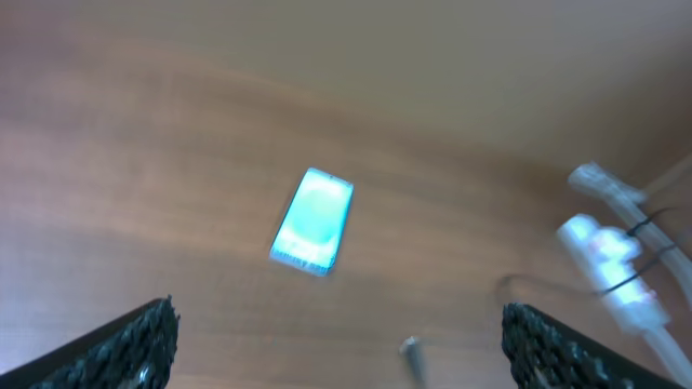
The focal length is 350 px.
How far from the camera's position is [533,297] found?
0.452m

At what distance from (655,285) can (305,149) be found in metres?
0.635

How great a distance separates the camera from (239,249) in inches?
13.47

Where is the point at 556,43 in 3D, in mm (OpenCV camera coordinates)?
(375, -273, 623)

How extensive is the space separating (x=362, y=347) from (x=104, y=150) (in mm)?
330

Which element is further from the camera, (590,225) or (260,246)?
(590,225)

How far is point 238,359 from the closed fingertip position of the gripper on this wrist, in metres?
0.216

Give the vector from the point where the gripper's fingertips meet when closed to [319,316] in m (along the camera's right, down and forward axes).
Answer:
(-0.025, 0.077, 0.228)

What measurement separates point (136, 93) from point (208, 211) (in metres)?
0.214

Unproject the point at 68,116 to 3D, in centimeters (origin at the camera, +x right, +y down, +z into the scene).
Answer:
(-30.5, -8.7, 38.0)

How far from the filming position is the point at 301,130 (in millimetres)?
527

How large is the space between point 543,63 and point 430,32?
0.236 metres

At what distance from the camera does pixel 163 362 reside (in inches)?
3.52

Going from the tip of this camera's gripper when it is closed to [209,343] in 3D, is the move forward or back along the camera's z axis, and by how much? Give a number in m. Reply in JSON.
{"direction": "forward", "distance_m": 0.177}

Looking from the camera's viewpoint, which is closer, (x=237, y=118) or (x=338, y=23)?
(x=237, y=118)

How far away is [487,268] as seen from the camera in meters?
0.460

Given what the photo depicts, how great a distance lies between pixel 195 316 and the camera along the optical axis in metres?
0.282

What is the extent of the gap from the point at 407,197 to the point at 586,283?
30.2 cm

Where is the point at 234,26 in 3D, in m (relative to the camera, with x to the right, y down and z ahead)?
(-0.176, -0.264, 0.543)

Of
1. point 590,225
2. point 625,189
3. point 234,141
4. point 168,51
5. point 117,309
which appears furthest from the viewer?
point 625,189

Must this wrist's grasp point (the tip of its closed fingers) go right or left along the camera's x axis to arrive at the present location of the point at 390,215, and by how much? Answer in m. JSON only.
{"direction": "right", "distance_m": 0.058}

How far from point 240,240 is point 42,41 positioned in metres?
0.392

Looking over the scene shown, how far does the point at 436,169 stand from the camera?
0.596 m

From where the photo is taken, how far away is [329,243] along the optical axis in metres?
0.383

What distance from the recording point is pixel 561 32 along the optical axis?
61.0cm

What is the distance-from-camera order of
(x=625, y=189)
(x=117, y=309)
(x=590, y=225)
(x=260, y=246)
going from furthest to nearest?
(x=625, y=189) > (x=590, y=225) > (x=260, y=246) > (x=117, y=309)
